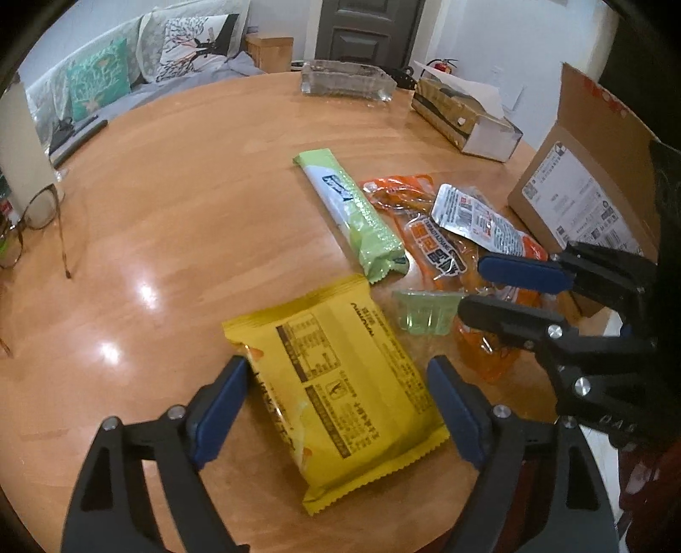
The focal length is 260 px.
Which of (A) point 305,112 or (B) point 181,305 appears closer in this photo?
(B) point 181,305

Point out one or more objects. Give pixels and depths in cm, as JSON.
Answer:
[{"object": "flat yellow foil snack packet", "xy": [340, 374], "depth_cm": 10.8}]

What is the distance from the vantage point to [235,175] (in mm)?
197

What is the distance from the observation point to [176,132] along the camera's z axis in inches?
9.49

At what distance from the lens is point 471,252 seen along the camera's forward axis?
0.531 ft

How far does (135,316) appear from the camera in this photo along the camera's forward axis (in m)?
0.123

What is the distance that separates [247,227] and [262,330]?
8.4cm

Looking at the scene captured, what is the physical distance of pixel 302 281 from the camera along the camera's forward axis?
15.1 cm

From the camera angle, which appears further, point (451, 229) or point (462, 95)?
point (462, 95)

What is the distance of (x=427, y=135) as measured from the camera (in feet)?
0.958

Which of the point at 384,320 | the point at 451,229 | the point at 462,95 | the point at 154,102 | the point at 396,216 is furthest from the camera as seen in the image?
the point at 154,102

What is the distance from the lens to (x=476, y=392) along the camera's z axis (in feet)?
0.270

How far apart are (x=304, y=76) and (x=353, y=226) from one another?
31.5 centimetres

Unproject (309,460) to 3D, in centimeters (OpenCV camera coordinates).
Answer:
(-1.2, 7.0, 8.9)

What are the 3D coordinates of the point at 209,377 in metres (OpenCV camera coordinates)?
(-0.065, 0.045, 0.115)

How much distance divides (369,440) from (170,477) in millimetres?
78

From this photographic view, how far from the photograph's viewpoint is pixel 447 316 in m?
0.129

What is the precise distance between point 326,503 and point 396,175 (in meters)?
0.234
